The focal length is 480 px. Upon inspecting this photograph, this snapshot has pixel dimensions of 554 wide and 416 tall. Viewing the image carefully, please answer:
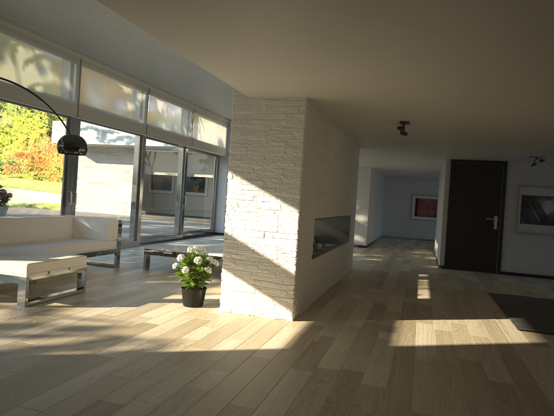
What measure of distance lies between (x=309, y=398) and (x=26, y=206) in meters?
5.37

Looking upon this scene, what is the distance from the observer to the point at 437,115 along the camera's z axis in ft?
15.1

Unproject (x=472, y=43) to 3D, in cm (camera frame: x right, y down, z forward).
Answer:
(104, -85, 256)

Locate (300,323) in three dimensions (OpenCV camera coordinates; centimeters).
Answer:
(20, 105, 415)

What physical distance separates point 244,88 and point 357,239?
8265mm

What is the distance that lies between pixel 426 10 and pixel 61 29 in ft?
17.9

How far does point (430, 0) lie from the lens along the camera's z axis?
2062 millimetres

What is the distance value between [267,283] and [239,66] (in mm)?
1916

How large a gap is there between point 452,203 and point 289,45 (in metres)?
6.59

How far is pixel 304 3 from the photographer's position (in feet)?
7.16

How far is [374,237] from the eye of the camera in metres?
13.5

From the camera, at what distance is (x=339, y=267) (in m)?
6.51

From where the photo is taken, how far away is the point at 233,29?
2.58m

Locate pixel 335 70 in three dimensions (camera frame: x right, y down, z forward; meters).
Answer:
(0.40, -0.89, 3.26)

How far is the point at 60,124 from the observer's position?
7.00 meters

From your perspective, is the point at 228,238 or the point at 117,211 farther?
the point at 117,211

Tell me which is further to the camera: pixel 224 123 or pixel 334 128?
pixel 224 123

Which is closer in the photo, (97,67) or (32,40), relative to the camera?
(32,40)

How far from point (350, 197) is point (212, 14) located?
5027mm

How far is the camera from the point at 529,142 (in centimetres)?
597

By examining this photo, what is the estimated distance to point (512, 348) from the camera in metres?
3.78

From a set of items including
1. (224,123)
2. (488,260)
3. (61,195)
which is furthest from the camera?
(224,123)

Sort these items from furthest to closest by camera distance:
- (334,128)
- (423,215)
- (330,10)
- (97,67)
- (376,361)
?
(423,215) → (97,67) → (334,128) → (376,361) → (330,10)
